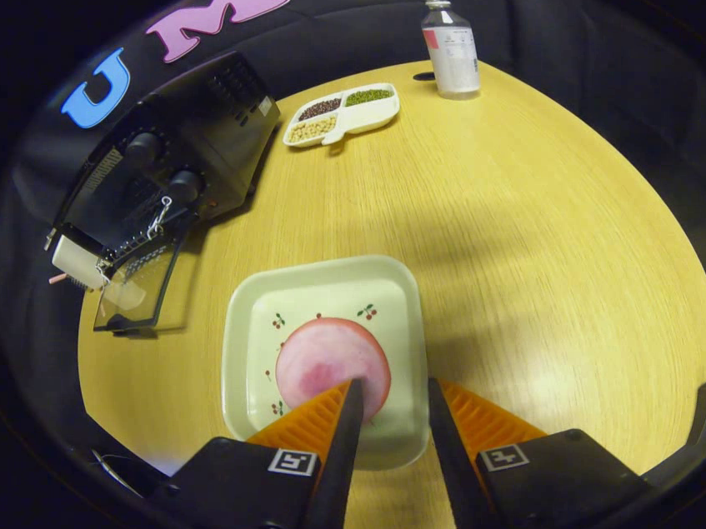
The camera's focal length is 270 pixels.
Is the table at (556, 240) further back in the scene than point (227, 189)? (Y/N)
N

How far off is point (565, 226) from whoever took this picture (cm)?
Around 15.2 cm.

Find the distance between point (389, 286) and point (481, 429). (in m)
Best guess: 0.124 m.

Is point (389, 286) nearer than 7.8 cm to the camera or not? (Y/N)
N

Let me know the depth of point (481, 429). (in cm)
I'd estimate 7.9 cm.

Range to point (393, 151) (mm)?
Point (393, 151) sits about 251 mm away.

